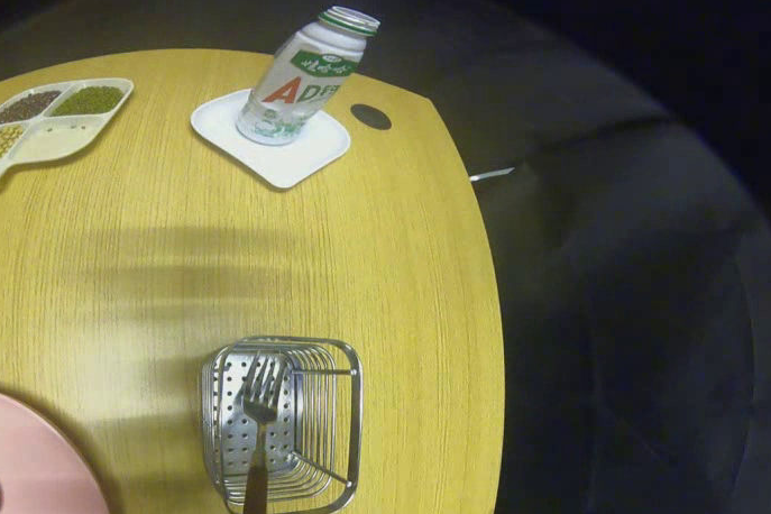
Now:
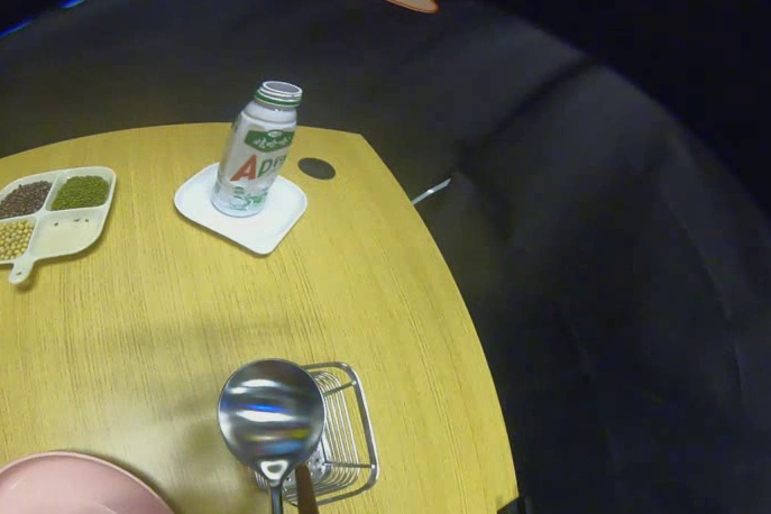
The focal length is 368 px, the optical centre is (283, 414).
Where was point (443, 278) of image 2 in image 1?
[483, 264]
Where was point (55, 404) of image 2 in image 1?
out of view
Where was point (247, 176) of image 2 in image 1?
[284, 100]
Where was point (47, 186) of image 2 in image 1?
[56, 95]
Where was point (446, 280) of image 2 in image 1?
[485, 266]
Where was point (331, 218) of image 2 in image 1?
[373, 168]
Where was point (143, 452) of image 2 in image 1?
[75, 396]
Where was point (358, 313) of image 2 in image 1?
[376, 278]
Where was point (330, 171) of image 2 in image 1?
[385, 122]
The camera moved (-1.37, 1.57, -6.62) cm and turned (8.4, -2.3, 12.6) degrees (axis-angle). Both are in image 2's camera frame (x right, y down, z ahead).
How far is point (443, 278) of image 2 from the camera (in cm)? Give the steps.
Same point in image 1: (483, 264)
Lens distortion: too large to triangulate
Depth ≈ 44.8 cm
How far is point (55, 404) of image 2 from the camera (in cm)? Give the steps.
Same point in image 1: out of view, so can't triangulate
Depth ≈ 28.1 cm
